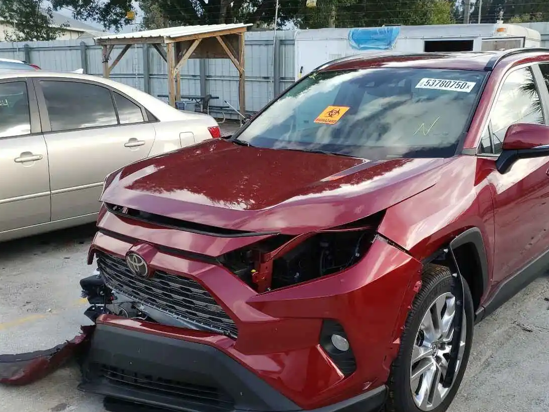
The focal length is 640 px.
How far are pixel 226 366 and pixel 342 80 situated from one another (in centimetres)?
230

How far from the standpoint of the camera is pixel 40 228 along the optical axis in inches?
221

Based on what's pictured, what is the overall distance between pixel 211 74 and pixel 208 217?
16965mm

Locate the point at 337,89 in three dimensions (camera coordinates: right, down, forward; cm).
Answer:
(40, -74, 411)

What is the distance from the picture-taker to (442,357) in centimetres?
309

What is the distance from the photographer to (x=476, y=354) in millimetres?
3847

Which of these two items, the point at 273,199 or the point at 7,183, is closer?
the point at 273,199

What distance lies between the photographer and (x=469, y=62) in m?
3.89

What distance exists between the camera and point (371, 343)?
254cm

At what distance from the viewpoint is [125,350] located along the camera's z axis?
2734 mm

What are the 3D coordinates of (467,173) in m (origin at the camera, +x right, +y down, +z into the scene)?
(0.97, -0.16, 3.17)

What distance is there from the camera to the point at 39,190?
5494 mm

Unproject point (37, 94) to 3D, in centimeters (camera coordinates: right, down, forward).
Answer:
(-203, -95, 568)

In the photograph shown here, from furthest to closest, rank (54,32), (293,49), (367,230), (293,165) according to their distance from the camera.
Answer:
(54,32) > (293,49) > (293,165) > (367,230)

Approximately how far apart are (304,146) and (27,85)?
10.1 ft

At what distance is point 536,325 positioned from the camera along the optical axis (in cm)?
429

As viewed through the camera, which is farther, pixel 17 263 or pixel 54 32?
pixel 54 32

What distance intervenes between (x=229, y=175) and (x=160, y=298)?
0.71 meters

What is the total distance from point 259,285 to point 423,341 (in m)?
0.89

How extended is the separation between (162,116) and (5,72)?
152cm

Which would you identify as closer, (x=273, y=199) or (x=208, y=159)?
(x=273, y=199)

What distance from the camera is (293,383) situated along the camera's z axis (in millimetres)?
2458

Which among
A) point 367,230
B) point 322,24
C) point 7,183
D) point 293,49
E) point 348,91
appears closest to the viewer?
point 367,230
